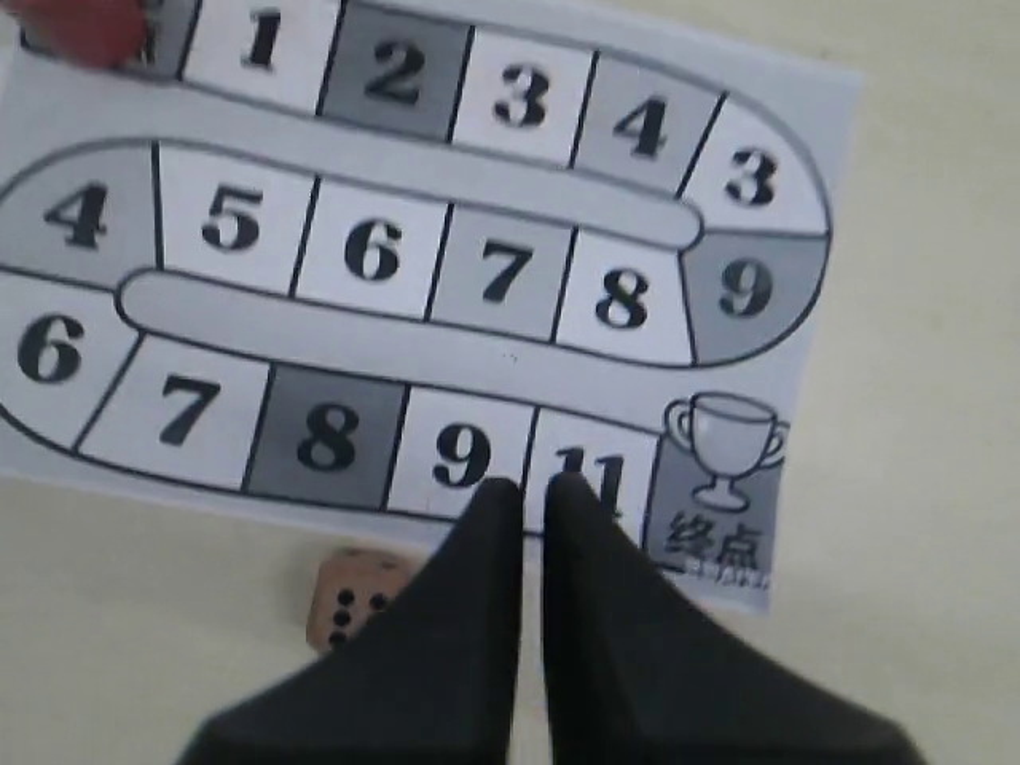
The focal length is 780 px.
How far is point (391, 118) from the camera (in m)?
0.280
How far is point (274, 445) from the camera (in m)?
0.266
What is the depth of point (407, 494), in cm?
27.1
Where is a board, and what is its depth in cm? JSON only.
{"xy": [353, 258], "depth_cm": 27.4}
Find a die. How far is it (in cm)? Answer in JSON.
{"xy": [359, 580], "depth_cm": 24.2}
